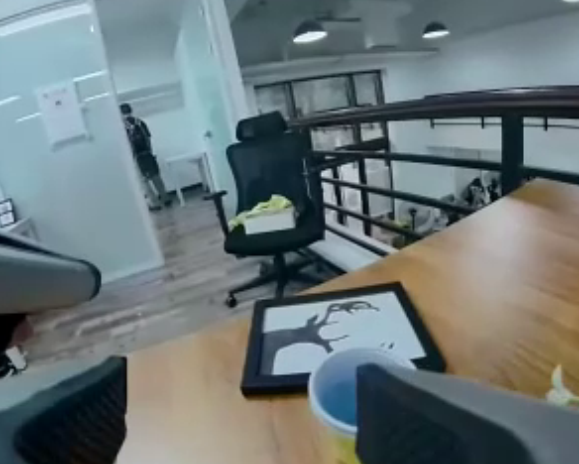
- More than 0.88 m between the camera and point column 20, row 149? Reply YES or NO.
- YES.
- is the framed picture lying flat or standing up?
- It's lying flat on the table.
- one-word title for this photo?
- Office
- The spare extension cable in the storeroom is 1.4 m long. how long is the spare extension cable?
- The spare extension cable is 1.4 m long.
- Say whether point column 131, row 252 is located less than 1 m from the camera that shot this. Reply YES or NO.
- NO.
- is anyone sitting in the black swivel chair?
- No, nobody is sitting in it.
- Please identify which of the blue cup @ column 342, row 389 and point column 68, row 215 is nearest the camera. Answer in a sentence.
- Of the blue cup @ column 342, row 389 and point column 68, row 215, the camera is closer to the blue cup @ column 342, row 389.
